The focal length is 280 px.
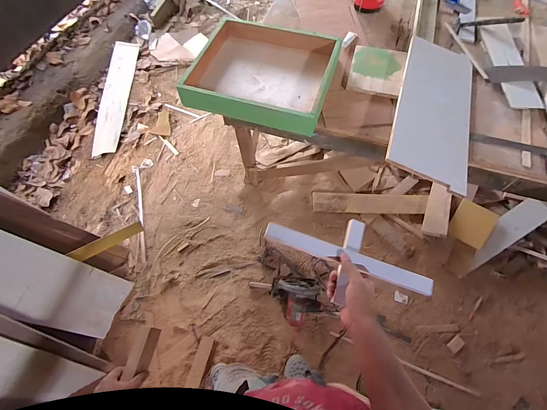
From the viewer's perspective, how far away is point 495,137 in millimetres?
1007

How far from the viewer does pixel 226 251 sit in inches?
65.75

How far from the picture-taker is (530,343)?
1.422 meters

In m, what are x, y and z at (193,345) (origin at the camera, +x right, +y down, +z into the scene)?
(-0.412, 0.718, 1.415)

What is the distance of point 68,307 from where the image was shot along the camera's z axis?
1.299 m

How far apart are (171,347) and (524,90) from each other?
78.13 inches

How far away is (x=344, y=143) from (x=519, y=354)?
55.91 inches

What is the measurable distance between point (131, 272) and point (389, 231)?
1542mm

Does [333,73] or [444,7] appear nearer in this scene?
[333,73]

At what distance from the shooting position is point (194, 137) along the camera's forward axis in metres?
2.051

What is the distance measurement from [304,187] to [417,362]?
1.102m

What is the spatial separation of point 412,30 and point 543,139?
727 millimetres

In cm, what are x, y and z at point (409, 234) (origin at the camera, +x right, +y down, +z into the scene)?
(81.4, 17.7, 165.5)

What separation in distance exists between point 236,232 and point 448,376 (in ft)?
4.326

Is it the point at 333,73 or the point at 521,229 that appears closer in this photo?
the point at 333,73

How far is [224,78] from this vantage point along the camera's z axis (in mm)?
1159

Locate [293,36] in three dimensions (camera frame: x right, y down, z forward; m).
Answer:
(0.089, -0.739, 1.210)

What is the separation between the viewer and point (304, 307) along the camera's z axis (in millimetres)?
1335

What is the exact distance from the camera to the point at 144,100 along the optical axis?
86.90 inches

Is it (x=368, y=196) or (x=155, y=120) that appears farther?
(x=155, y=120)

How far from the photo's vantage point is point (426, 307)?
1.549 meters

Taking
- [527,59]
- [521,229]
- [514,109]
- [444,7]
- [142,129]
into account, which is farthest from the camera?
[142,129]

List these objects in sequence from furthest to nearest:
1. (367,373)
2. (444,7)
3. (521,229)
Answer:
(521,229), (444,7), (367,373)
